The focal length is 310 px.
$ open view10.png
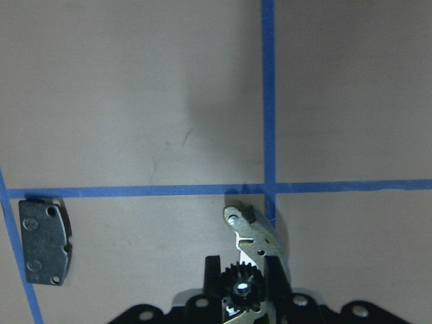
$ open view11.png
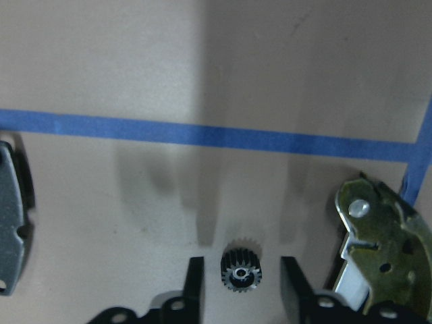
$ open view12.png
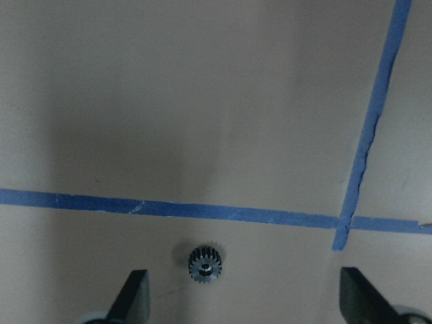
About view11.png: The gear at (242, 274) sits 6.7 inches from the camera.
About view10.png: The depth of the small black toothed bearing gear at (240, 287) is 6.1 inches.
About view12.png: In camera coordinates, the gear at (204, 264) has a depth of 8.0 inches.
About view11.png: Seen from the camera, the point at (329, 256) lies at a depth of 6.8 inches.
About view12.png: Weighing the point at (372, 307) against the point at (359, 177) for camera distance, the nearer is the point at (372, 307).
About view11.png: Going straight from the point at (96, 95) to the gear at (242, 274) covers 4.6 inches.
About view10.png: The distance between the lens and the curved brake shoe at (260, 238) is 10.8 inches.
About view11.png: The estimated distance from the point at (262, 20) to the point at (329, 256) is 5.0 inches.
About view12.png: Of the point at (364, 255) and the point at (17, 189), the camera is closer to the point at (17, 189).
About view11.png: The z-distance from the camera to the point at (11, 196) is 5.7 inches.
